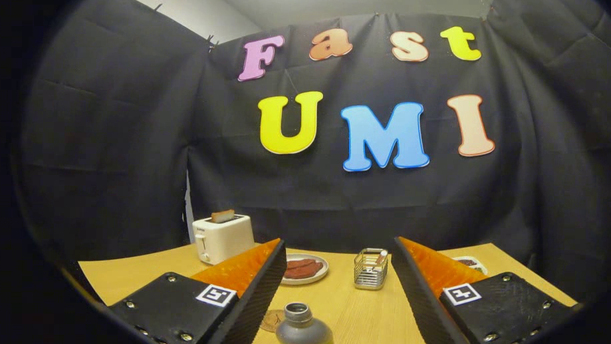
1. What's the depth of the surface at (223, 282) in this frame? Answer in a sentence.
It's about 91 mm away.
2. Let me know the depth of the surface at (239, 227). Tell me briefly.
Roughly 671 mm.
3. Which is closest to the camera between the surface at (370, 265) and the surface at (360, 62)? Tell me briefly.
Closer: the surface at (370, 265)
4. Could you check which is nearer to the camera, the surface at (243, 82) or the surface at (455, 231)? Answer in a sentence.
The surface at (455, 231) is in front.
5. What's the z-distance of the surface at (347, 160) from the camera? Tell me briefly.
Looks like 826 mm.
